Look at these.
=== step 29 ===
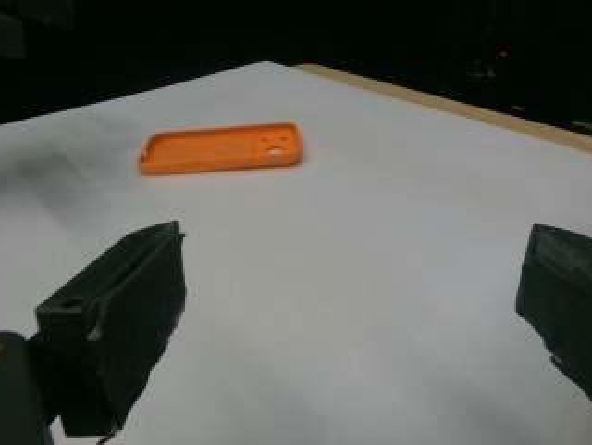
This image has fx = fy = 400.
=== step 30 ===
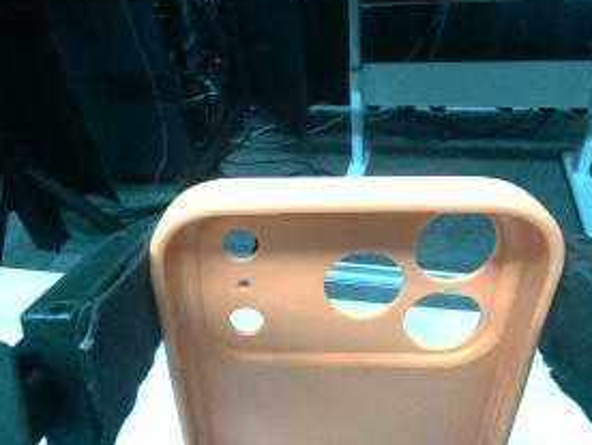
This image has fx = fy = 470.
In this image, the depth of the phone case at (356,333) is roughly 10 centimetres.
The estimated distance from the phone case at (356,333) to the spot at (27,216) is 161 centimetres.
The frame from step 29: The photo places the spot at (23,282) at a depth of 26 centimetres.
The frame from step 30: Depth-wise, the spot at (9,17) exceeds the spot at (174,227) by 109 centimetres.
